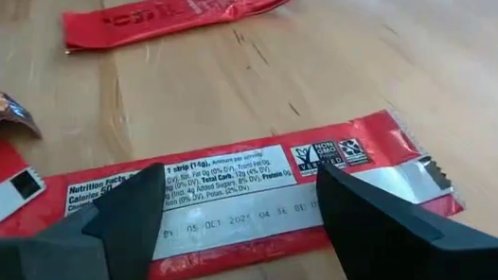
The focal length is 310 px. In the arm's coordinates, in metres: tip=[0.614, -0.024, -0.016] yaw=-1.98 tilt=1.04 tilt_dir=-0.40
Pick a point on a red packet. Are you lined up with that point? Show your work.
Red packet: at (245, 192)
Where the gripper would land if lowered vertically: (245, 189)
Offset right in the picture ≈ 0.000 m
Offset up in the picture ≈ -0.001 m
Picture right, in the arm's axes = (cos(yaw), sin(yaw)) = (cos(-1.98), sin(-1.98)) = (-0.398, -0.917)
Picture up, in the arm's axes = (-sin(yaw), cos(yaw)) = (0.917, -0.398)
Move = offset right × picture right + offset up × picture up = 0.000 × (-0.398, -0.917) + (-0.001) × (0.917, -0.398) = (-0.001, 0.000) m
New position = tip + move = (0.614, -0.024) + (-0.001, 0.000) = (0.613, -0.024) m
Length of the move = √((-0.001)² + 0.000²) = 0.001 m
Lined up (within 0.02 m)? 0.001 < 0.02, so yes
